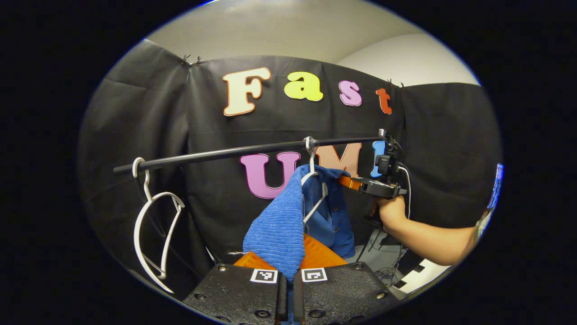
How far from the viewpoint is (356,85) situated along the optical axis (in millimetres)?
787

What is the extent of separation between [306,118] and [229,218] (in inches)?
29.81

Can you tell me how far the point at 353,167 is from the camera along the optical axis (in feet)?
2.787

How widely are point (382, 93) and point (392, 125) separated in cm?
29.6

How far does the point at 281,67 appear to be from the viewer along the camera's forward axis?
651 millimetres

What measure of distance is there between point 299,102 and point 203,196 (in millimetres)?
769

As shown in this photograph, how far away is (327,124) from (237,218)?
78.6cm

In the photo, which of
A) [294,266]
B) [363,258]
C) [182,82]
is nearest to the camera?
[294,266]

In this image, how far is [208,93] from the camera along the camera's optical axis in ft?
1.920

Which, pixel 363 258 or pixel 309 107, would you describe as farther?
pixel 363 258

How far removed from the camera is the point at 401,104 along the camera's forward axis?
0.797m

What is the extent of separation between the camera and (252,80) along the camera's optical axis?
63.1 centimetres

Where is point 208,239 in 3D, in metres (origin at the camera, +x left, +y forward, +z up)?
(0.490, 0.670, -0.509)

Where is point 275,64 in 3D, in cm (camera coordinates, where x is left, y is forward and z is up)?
(7.7, 63.9, 66.8)

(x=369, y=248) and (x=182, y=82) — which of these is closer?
(x=182, y=82)

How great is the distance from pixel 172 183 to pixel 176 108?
412 millimetres

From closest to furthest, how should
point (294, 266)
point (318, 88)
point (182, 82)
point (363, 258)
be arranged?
point (294, 266) → point (182, 82) → point (318, 88) → point (363, 258)

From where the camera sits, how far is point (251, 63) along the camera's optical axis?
0.607 meters

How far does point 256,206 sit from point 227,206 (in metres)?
0.160

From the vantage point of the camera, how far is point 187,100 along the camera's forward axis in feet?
1.794

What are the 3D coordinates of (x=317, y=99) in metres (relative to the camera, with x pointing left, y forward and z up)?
(-0.164, 0.734, 0.434)

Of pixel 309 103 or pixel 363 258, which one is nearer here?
pixel 309 103

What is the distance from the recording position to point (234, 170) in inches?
27.44
